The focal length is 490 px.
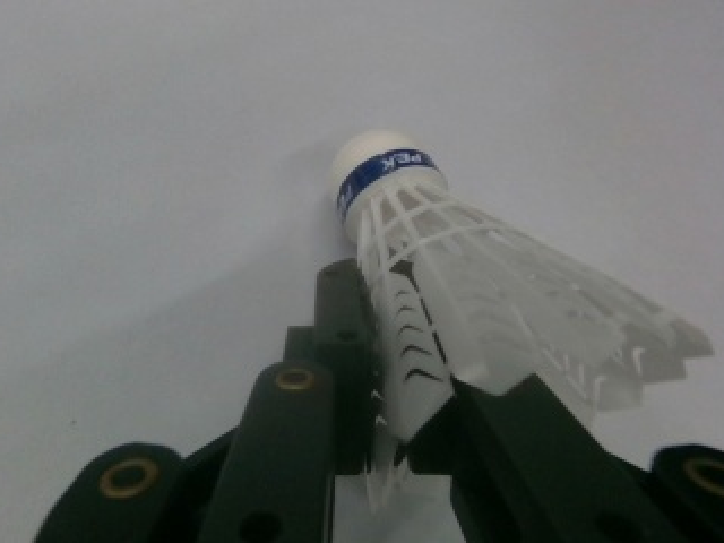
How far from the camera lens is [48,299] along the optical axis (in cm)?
9.9

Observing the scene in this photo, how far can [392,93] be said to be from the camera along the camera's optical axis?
0.15m

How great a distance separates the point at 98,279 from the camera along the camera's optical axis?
0.10 meters

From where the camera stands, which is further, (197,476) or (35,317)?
(35,317)

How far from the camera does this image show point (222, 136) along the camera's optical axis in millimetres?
128

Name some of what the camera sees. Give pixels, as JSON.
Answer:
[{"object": "shuttlecock", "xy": [478, 295]}]

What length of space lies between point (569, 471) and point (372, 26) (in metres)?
0.15

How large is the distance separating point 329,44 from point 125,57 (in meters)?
0.06

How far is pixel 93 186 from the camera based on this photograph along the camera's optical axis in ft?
0.37

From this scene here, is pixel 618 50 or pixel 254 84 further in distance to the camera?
pixel 618 50

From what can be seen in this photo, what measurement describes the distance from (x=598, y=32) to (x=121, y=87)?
0.589 ft

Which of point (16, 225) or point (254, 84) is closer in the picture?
point (16, 225)

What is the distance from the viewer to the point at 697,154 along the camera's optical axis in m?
0.19

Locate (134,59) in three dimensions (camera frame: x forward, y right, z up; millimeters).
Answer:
(129, -62, 58)

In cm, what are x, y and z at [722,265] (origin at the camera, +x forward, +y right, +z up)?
(16.7, 11.6, 0.2)

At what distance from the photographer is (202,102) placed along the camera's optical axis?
131mm

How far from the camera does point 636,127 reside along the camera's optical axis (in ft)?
0.60

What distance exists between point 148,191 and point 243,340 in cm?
4.4
